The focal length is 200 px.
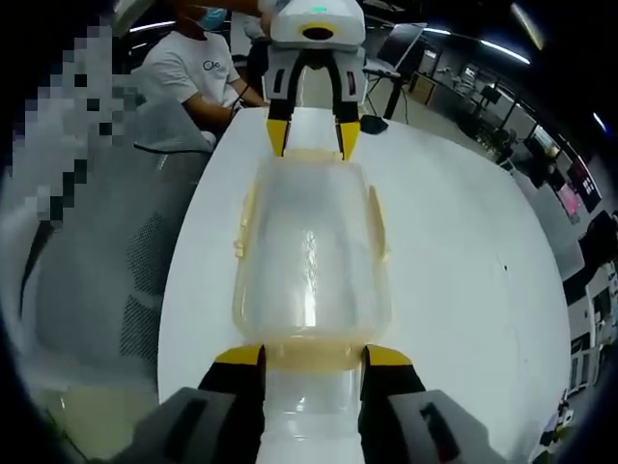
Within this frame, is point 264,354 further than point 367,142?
No

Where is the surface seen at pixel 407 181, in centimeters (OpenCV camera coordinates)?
(18.7, -12.6, 34.6)

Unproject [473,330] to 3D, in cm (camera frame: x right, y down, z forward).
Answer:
(24.2, 12.3, 20.9)

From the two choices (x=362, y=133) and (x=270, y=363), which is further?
(x=362, y=133)

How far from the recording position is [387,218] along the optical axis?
290 mm

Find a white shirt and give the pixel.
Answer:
[193, 68]

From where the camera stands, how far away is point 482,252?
283mm

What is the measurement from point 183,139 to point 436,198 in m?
0.50

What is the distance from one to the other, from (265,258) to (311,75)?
4.26m

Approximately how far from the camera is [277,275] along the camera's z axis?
181 mm

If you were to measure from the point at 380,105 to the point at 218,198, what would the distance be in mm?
2928

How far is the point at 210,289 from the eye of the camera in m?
0.21

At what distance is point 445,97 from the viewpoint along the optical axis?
275.3cm

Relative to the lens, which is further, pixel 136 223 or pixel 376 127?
pixel 376 127

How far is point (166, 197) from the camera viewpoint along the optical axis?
0.26 metres

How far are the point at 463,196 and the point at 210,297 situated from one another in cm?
51.7

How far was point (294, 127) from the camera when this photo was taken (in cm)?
40.5

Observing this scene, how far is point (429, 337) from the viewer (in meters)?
0.20
